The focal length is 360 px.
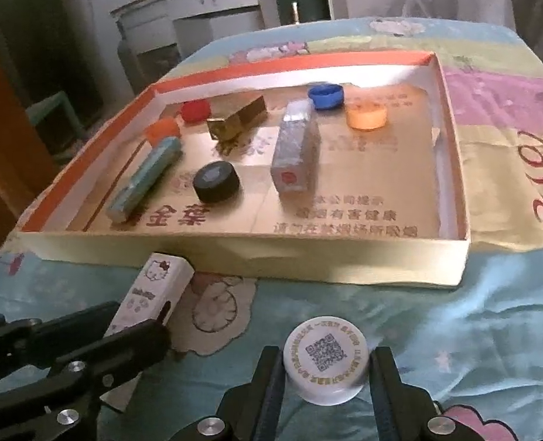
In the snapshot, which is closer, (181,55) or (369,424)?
(369,424)

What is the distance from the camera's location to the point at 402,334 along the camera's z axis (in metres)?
0.137

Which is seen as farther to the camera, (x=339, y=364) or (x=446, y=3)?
(x=446, y=3)

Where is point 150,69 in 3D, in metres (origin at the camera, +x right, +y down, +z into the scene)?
(-0.747, -0.910, 1.969)

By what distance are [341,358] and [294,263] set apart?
0.197 ft

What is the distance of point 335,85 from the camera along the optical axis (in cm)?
29.1

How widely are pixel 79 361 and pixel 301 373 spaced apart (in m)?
0.077

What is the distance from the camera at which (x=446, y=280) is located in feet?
0.469

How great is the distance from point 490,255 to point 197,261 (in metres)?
0.148

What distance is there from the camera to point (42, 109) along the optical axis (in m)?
1.293

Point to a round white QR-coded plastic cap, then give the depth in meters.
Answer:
(326, 367), 0.109 meters

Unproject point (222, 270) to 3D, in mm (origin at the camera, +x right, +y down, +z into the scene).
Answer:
(-25, 25, 184)

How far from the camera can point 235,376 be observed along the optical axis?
0.479ft

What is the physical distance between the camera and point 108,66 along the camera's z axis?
2482 mm

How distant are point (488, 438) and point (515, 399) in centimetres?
2.0

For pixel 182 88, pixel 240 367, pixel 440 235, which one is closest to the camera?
pixel 240 367

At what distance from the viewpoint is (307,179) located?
22.0 centimetres

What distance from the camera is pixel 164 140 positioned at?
283mm
